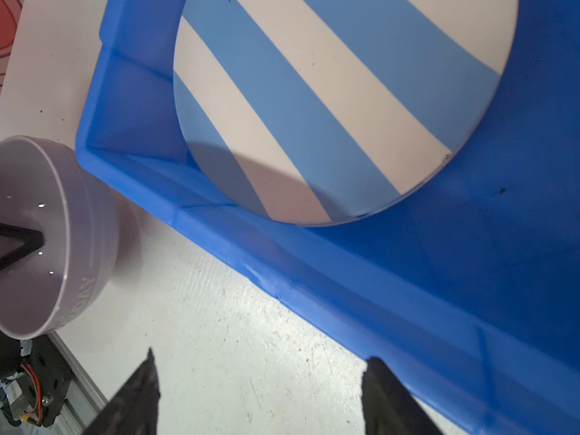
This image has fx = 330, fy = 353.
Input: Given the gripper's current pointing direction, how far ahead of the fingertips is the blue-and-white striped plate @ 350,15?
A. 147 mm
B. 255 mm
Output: A
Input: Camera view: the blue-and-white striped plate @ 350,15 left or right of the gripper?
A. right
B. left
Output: A
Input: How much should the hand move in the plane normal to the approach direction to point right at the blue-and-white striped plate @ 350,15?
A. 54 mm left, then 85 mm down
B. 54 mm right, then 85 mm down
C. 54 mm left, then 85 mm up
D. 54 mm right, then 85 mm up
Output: D
